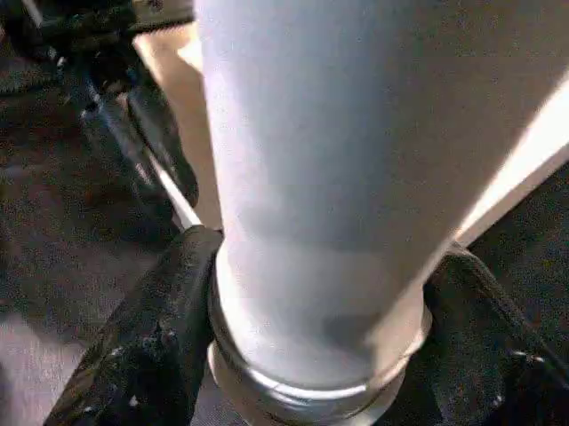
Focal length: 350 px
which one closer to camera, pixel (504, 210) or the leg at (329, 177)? Going with the leg at (329, 177).
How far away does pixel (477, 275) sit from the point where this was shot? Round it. The camera is 3 inches from pixel (477, 275).
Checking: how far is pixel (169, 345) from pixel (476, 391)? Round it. Close to 2 inches.
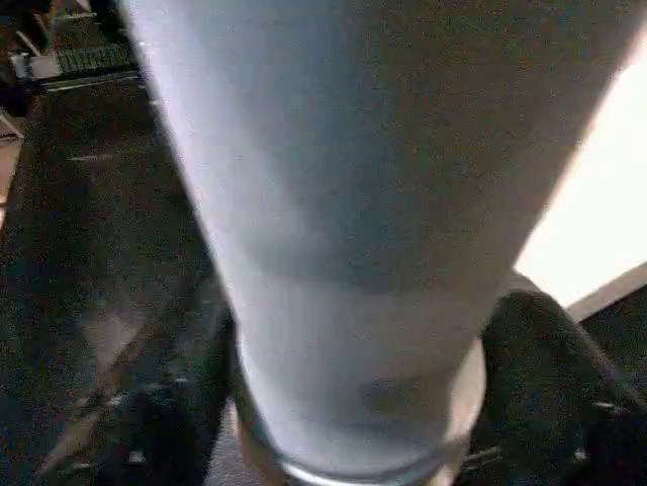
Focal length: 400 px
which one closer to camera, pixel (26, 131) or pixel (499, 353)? Going with pixel (499, 353).
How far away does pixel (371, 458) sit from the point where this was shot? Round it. The camera is 3 inches from pixel (371, 458).
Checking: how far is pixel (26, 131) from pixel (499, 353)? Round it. Close to 10 inches.
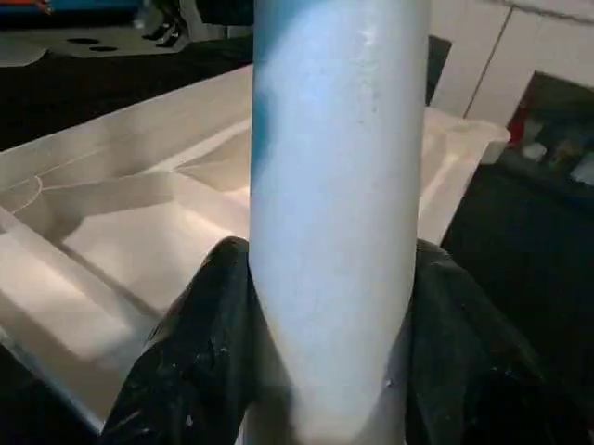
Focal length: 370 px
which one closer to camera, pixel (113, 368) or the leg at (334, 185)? Going with the leg at (334, 185).
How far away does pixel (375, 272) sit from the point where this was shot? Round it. The camera is 3 inches from pixel (375, 272).
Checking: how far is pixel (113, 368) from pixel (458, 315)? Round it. Close to 7 inches.
